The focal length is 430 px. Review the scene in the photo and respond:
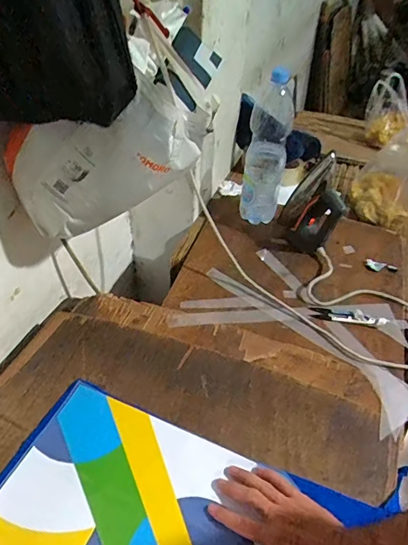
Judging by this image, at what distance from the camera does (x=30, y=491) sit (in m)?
0.569

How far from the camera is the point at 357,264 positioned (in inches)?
36.17

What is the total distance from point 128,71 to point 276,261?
0.553 meters

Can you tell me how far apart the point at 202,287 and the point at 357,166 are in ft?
2.219

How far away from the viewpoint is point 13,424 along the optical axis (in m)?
0.637

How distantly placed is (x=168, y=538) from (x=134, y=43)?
0.606 m

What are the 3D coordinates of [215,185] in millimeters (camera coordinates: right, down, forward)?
(31, -229, 1133)

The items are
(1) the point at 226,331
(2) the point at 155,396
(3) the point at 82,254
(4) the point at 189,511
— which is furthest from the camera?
(3) the point at 82,254

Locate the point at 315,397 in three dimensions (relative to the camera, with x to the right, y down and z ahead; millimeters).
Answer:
(180, 202, 690)

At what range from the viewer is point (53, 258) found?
0.827 metres

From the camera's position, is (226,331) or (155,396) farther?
(226,331)

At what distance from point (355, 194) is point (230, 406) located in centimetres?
69.9

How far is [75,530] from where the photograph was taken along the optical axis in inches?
21.14

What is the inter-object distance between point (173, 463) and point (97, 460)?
107 mm

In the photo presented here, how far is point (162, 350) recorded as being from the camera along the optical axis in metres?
0.738

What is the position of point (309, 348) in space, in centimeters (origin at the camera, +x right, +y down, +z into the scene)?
(18.9, 13.6, 76.7)

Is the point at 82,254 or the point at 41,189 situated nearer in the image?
the point at 41,189

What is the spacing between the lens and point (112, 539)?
20.91 inches

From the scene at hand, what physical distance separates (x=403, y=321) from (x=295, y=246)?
0.961 ft

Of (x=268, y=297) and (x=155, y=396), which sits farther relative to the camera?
(x=268, y=297)

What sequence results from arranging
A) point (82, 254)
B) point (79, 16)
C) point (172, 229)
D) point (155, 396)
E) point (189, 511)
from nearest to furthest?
point (79, 16)
point (189, 511)
point (155, 396)
point (82, 254)
point (172, 229)

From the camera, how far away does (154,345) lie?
0.745 metres

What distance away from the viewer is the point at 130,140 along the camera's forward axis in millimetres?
536
